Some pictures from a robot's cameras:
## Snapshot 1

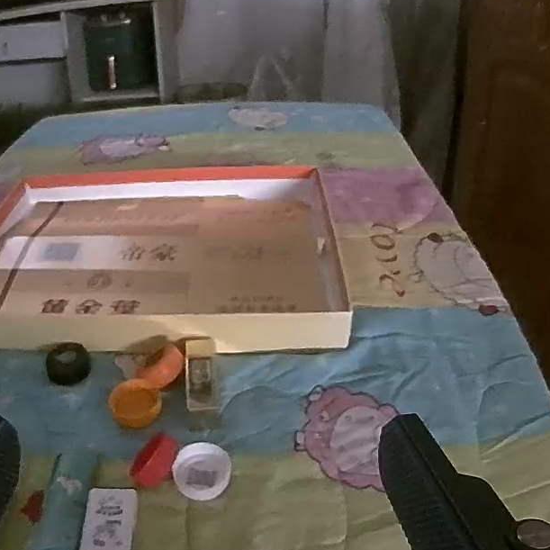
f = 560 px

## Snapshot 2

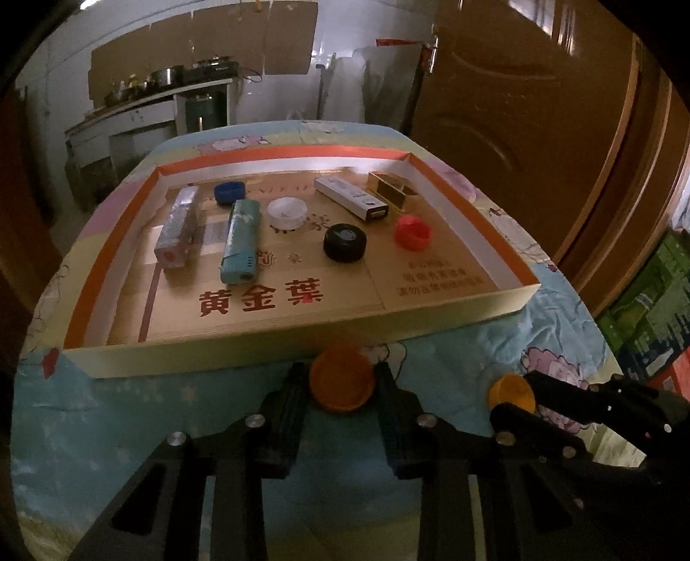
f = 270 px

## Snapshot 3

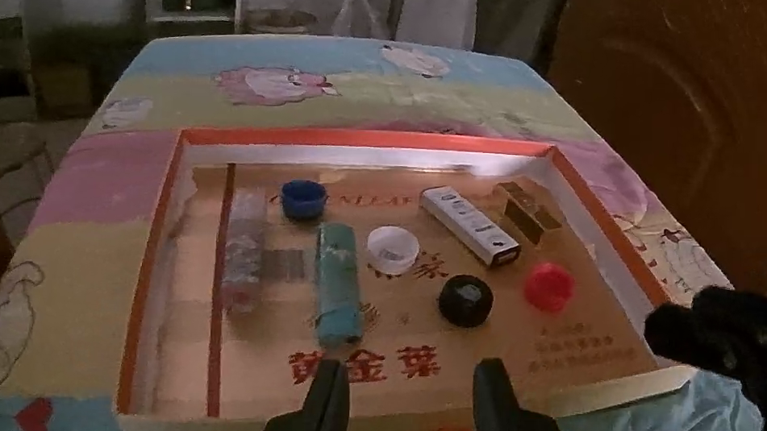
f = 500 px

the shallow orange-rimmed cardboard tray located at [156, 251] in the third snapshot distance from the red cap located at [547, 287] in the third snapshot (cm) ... 22.9
